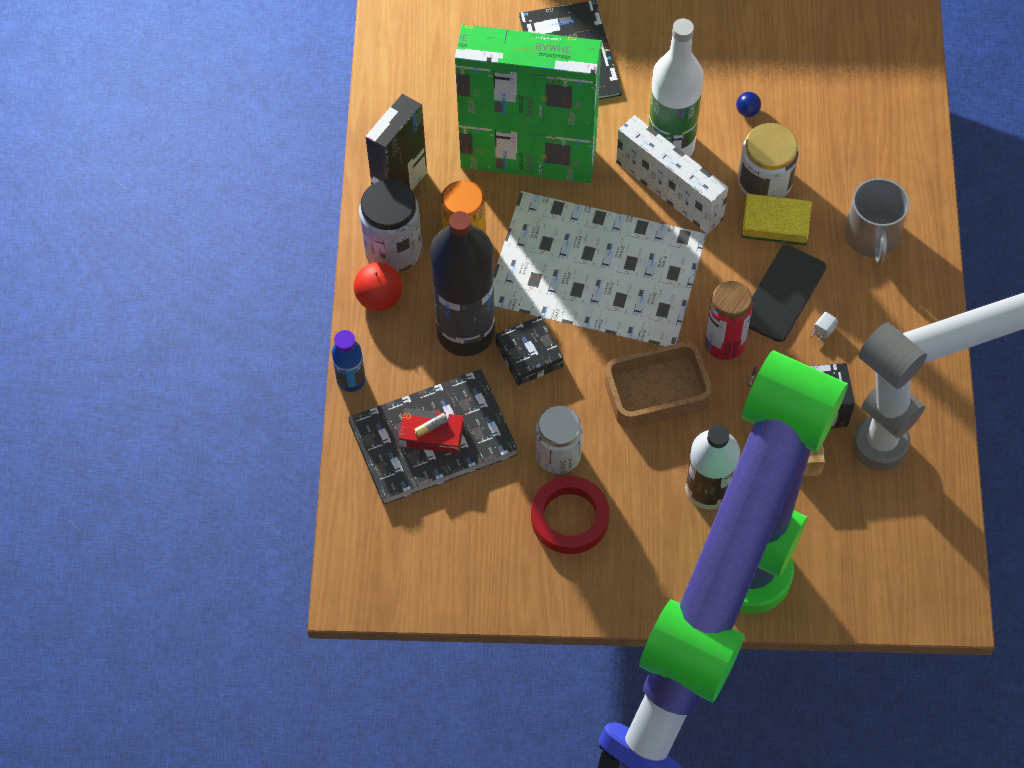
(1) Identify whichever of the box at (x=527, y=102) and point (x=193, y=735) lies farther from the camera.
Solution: Of the box at (x=527, y=102) and point (x=193, y=735), the camera is farther from point (x=193, y=735).
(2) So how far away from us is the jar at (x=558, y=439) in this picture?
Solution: From where the picture was taken, the jar at (x=558, y=439) is about 2.93 m away.
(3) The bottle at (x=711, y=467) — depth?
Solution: The estimated depth of the bottle at (x=711, y=467) from the camera is 2.88 m.
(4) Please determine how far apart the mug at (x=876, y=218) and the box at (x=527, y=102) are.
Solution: The direct distance between the mug at (x=876, y=218) and the box at (x=527, y=102) works out to 0.58 m.
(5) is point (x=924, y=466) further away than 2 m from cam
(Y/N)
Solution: Y
